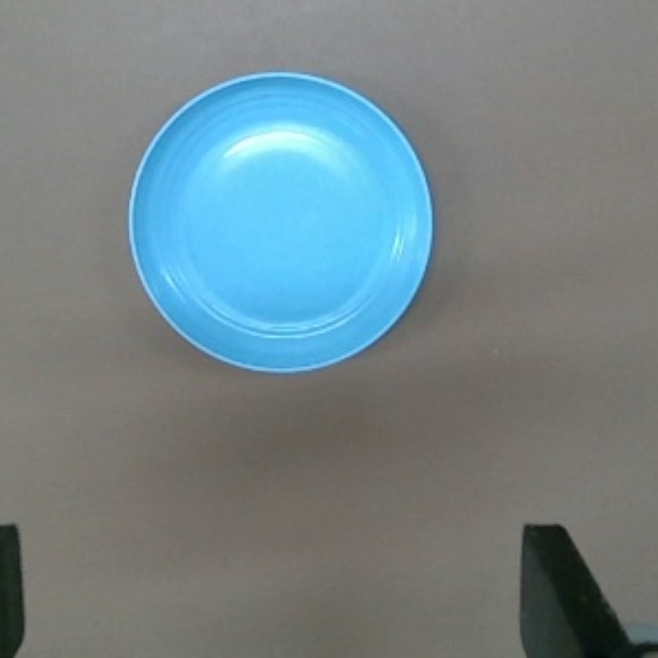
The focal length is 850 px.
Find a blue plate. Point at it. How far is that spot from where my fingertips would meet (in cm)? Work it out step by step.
Where the fingertips would meet: pixel (273, 543), depth ≈ 16.4 cm
Blue plate: pixel (279, 200), depth ≈ 57.1 cm
Ahead = object depth - fingertip depth = 57.1 - 16.4 = 40.7 cm
Right of the fingertips ≈ -2.1 cm
Down from the fingertips ≈ -7.7 cm
Distance = √(ahead² + right² + down²) = √(40.7² + (-2.1)² + (-7.7)²) = 41.5 cm
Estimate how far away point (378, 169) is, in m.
0.563
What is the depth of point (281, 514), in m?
0.609
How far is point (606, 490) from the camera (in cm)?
60.4
